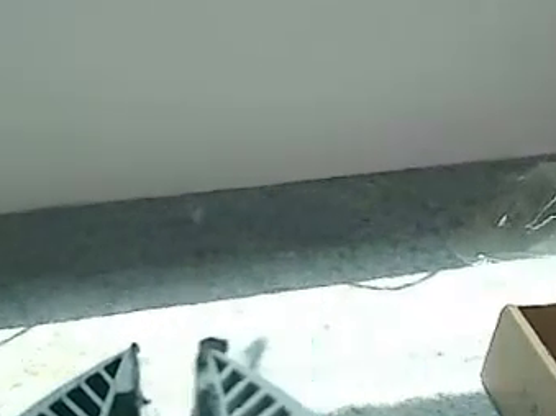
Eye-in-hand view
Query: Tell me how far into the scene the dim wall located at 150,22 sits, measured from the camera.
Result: 455 millimeters.
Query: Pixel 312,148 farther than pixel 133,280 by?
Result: 105 millimeters.
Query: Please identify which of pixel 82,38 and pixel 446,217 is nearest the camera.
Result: Pixel 82,38.
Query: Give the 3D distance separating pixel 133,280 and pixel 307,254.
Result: 113 millimeters.
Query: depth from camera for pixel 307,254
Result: 476 millimeters.
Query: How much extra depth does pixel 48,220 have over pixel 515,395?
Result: 126 millimeters.
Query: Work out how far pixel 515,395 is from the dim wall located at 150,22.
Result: 292 millimeters.
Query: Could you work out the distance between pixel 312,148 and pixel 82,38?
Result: 183 millimeters.
